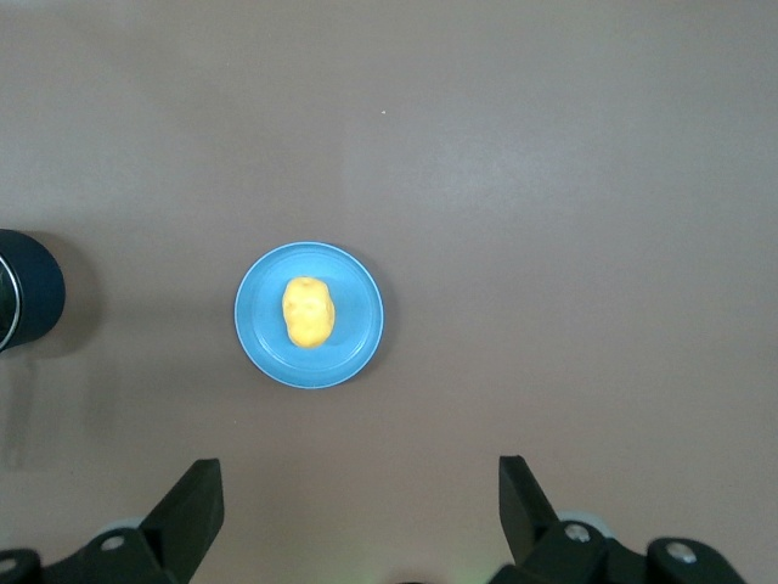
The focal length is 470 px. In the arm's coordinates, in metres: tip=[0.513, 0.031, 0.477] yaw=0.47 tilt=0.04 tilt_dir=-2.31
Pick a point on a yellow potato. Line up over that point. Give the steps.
Yellow potato: pixel (309, 309)
Going straight down, the gripper lands at: (394, 292)
Offset right in the picture: about -0.102 m
Offset up in the picture: about -0.012 m
Picture right, in the arm's axes = (cos(yaw), sin(yaw)) = (cos(0.47), sin(0.47)) = (0.892, 0.453)
Picture up, in the arm's axes = (-sin(yaw), cos(yaw)) = (-0.453, 0.892)
Move = offset right * picture right + offset up * picture up = -0.102 * (0.892, 0.453) + (-0.012) * (-0.453, 0.892) = (-0.086, -0.057) m
Target = tip + move = (0.513, 0.031) + (-0.086, -0.057) = (0.427, -0.026) m
Length of the move = sqrt((-0.086)^2 + (-0.057)^2) = 0.103 m
Lined up to begin with (within 0.02 m)? 0.103 >= 0.02, so no
